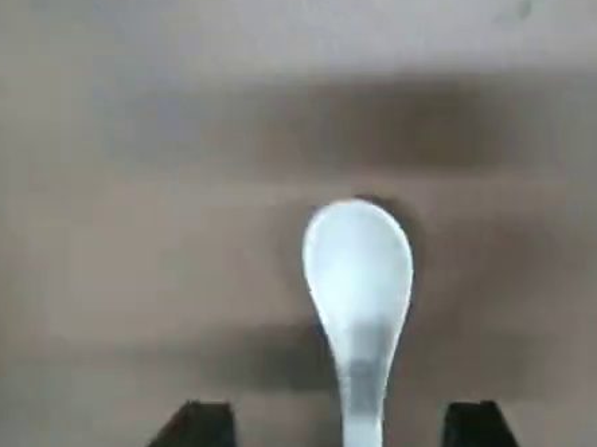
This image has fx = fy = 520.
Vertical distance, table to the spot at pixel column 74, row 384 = 0.0in.
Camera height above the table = 6.8in.
